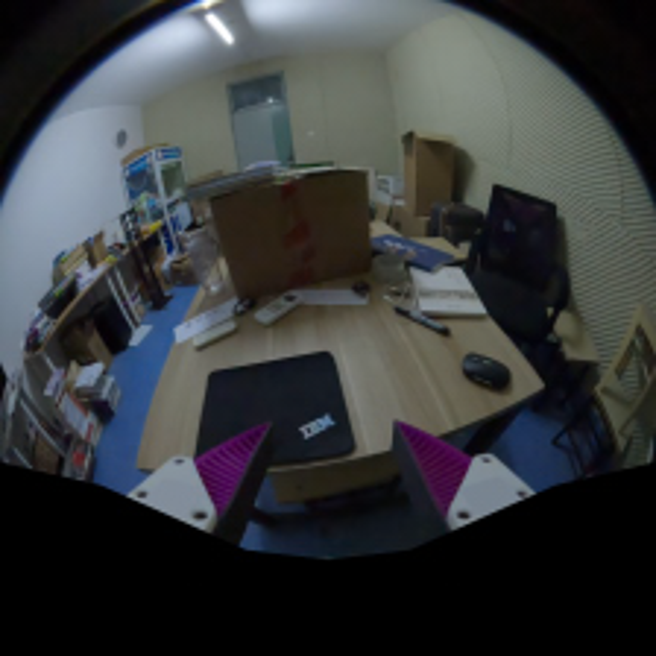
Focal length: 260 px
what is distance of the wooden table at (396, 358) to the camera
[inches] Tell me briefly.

Measured from the camera, the wooden table at (396, 358) is 18.7 inches away.

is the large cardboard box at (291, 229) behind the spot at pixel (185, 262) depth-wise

no

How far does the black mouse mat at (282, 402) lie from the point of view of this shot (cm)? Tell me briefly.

The estimated depth of the black mouse mat at (282, 402) from the camera is 41.6 centimeters.

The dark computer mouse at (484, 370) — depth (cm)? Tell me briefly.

The dark computer mouse at (484, 370) lies at roughly 38.7 centimeters from the camera.

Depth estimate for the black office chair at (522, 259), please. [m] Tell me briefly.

Along the camera's viewing axis, the black office chair at (522, 259) is 1.083 meters out.

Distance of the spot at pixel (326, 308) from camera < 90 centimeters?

yes

